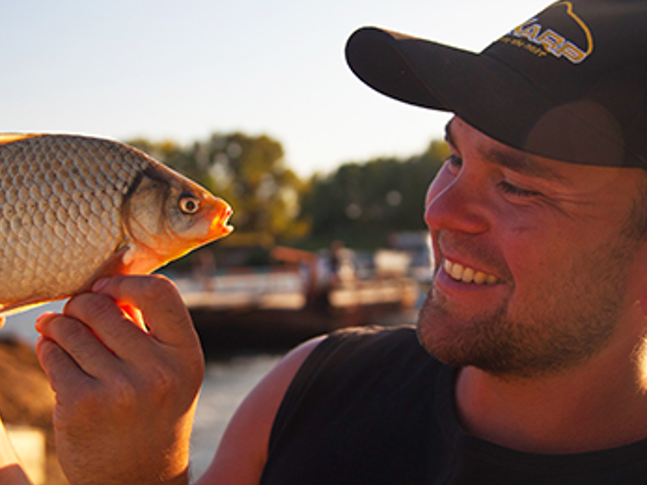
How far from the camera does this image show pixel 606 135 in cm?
153

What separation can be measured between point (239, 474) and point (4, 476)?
0.63 m

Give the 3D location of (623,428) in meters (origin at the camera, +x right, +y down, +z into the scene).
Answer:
(0.68, 0.42, 1.61)

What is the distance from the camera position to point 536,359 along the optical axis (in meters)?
1.63

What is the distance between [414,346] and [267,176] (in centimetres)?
3884

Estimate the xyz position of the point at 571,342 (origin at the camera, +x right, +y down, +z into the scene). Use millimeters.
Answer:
(569, 231, 1630)

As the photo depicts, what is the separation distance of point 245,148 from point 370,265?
984cm

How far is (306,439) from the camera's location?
5.98 ft

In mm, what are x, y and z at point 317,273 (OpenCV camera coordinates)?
(-235, 1120, 24767)

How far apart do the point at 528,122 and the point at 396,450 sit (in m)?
0.85

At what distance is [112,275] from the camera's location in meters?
1.47

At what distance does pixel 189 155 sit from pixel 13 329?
659 inches

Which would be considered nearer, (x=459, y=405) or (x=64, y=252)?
(x=64, y=252)

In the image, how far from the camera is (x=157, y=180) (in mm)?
1474

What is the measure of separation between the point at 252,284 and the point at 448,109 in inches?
1148

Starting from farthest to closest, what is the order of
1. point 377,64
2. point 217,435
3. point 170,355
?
1. point 217,435
2. point 377,64
3. point 170,355

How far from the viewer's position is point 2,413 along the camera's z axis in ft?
31.2

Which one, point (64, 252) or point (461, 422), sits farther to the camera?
point (461, 422)

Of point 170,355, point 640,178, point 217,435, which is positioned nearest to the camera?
point 170,355

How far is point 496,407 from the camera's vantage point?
1689mm

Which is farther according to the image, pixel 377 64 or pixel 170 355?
pixel 377 64

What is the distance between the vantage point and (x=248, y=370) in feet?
63.2

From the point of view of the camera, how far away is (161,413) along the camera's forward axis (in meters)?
1.29
